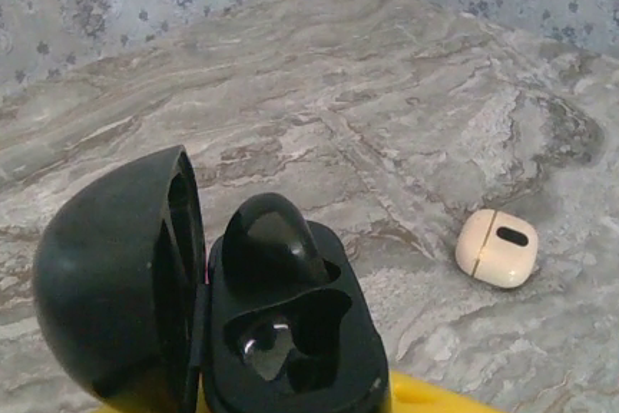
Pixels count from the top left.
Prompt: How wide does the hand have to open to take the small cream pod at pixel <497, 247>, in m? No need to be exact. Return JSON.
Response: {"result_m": 0.04}

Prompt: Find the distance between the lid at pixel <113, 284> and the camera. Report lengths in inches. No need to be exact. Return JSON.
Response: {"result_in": 2}

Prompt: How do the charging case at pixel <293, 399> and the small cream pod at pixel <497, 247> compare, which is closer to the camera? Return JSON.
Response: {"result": "charging case"}

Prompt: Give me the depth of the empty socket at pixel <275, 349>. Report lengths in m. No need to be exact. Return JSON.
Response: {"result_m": 0.07}

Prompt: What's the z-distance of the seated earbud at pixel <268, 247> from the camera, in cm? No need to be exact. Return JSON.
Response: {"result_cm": 8}

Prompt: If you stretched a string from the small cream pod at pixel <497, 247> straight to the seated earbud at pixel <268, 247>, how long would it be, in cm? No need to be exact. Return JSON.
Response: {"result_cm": 28}

